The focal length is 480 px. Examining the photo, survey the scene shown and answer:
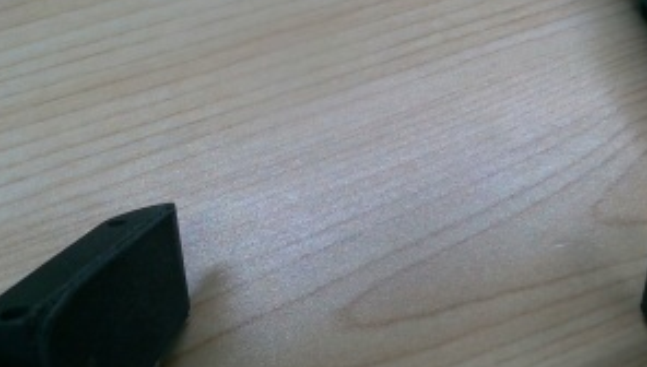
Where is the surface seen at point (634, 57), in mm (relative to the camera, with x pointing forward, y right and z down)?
(119, 83, -34)

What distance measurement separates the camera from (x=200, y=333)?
9.6 cm

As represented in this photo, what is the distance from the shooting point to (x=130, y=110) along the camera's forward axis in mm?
123

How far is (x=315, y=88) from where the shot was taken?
0.401 feet

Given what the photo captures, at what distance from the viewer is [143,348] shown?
76 mm

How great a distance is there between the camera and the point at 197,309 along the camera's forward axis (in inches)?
3.86

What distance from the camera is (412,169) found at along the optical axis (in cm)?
10.9

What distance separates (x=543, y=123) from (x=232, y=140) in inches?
2.97

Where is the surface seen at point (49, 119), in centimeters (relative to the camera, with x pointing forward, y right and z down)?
(12.4, -6.7, -1.6)

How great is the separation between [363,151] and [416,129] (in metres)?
0.01

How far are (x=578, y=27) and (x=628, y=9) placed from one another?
1.7cm

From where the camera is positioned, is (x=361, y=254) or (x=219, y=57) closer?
(x=361, y=254)

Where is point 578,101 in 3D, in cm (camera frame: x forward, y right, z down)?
(11.4, 6.4, -2.1)

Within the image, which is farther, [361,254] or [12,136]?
[12,136]

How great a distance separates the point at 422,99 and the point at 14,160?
99 mm

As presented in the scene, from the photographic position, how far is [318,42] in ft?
0.42

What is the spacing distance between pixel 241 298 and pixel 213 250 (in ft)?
0.04

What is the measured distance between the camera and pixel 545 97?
11.6cm

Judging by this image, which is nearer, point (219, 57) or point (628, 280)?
point (628, 280)

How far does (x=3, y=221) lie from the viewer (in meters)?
0.11
